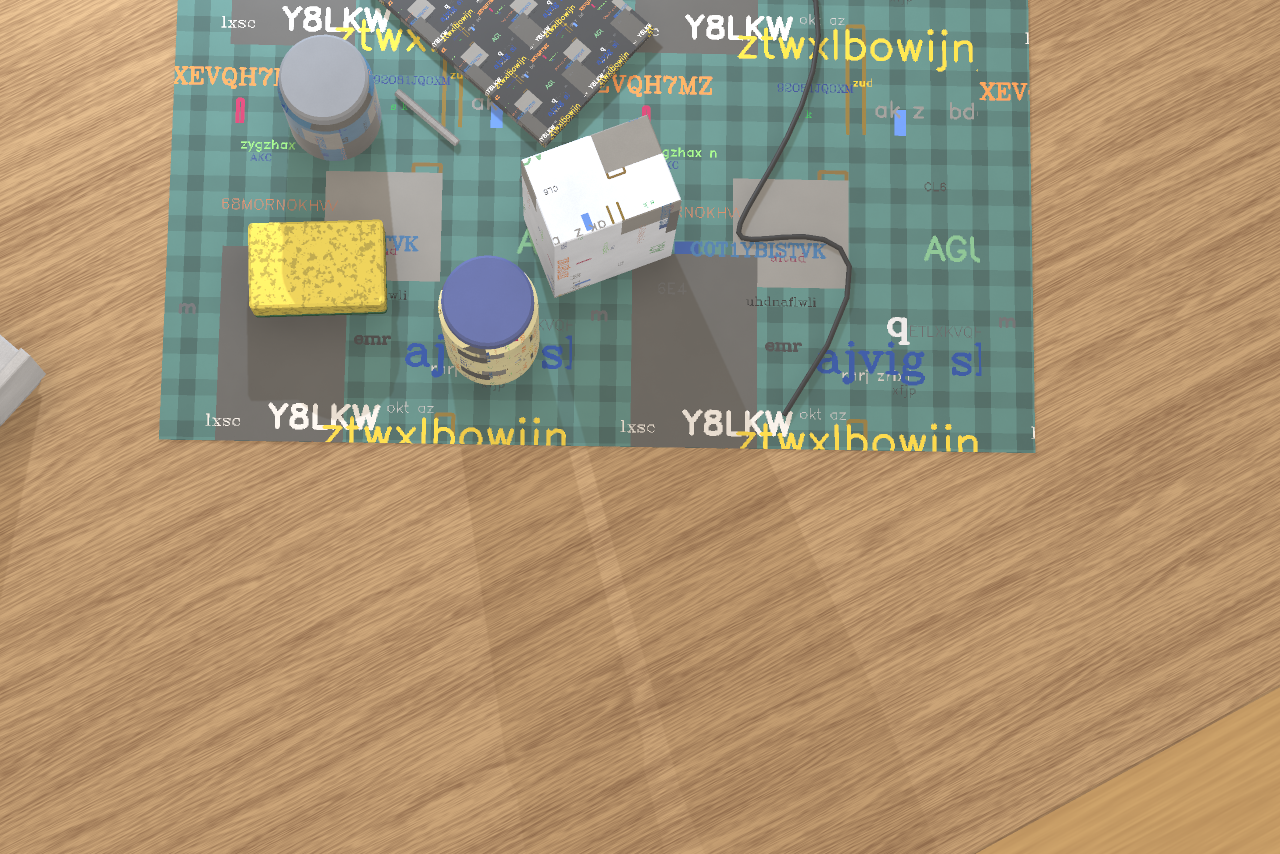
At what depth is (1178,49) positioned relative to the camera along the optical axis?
1918 mm

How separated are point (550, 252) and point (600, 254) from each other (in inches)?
1.76

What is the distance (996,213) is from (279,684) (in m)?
0.64

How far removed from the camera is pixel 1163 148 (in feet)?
6.25

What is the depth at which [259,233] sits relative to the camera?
183.4 cm

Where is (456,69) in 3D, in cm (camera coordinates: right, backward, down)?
(-13.9, -189.3, -27.0)

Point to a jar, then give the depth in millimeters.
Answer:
[329, 97], 1781 millimeters

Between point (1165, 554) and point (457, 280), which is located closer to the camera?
point (457, 280)

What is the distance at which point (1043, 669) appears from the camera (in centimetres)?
183.5

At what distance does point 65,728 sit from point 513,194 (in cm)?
51.0

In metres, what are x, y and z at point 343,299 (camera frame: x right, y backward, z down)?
(-0.216, -1.828, -0.093)

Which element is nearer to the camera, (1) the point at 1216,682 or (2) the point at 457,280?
(2) the point at 457,280

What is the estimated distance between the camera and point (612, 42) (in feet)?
6.21

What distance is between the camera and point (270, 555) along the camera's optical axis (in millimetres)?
1831

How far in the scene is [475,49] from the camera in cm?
188.8

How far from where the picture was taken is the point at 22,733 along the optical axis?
180.3cm

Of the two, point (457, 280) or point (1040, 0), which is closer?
point (457, 280)

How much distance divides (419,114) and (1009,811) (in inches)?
26.59
